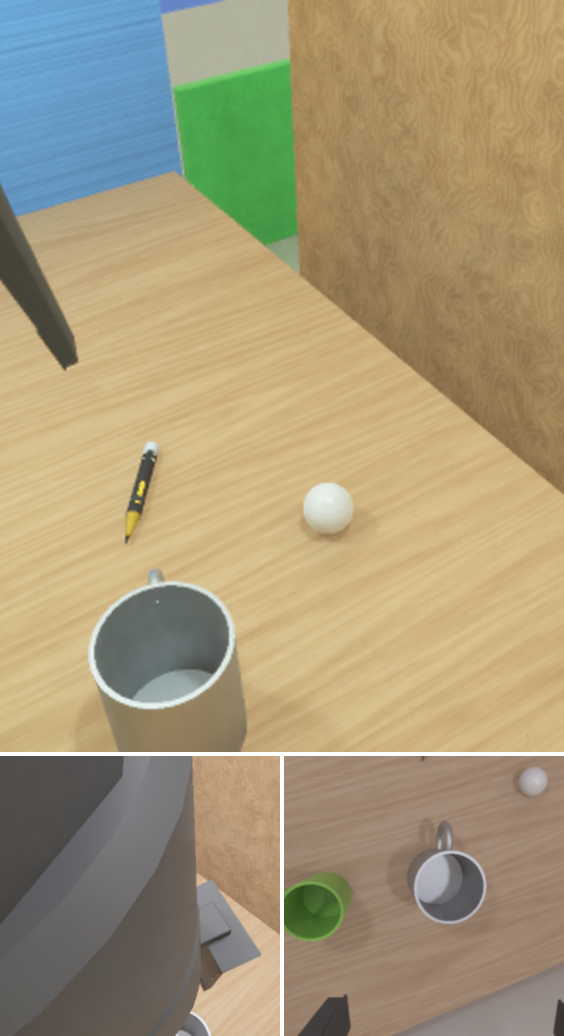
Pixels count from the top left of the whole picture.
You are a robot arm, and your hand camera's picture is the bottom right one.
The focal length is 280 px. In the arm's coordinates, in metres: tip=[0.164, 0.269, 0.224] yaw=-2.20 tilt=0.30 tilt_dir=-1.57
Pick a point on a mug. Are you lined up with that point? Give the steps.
Mug: at (446, 880)
Where the gripper would land: (401, 887)
Error right in the picture ≈ 0.066 m
Error up in the picture ≈ 0.007 m
Picture right, in the arm's axes = (cos(yaw), sin(yaw)) = (cos(-2.20), sin(-2.20)) = (-0.589, -0.808)
Picture up, in the arm's axes = (-sin(yaw), cos(yaw)) = (0.808, -0.589)
Move = error right × picture right + error up × picture up = 0.066 × (-0.589, -0.808) + 0.007 × (0.808, -0.589) = (-0.033, -0.057) m
Goal = tip + move = (0.164, 0.269) + (-0.033, -0.057) = (0.131, 0.212) m
Length of the move = √((-0.033)² + (-0.057)²) = 0.066 m
Lined up (within 0.02 m)? 0.066 ≥ 0.02, so no
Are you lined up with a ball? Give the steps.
Ball: at (532, 781)
Where the gripper would land: (401, 887)
Error right in the picture ≈ 0.181 m
Error up in the picture ≈ 0.152 m
Picture right, in the arm's axes = (cos(yaw), sin(yaw)) = (cos(-2.20), sin(-2.20)) = (-0.589, -0.808)
Picture up, in the arm's axes = (-sin(yaw), cos(yaw)) = (0.808, -0.589)
Move = error right × picture right + error up × picture up = 0.181 × (-0.589, -0.808) + 0.152 × (0.808, -0.589) = (0.016, -0.236) m
Goal = tip + move = (0.164, 0.269) + (0.016, -0.236) = (0.180, 0.033) m
Length of the move = √(0.016² + (-0.236)²) = 0.237 m
Lined up (within 0.02 m)? 0.237 ≥ 0.02, so no
